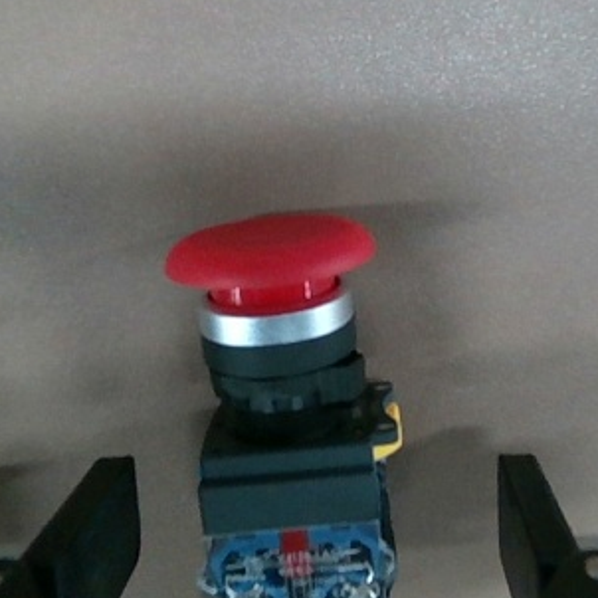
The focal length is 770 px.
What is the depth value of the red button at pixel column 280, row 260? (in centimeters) Roughly 14.1 centimeters
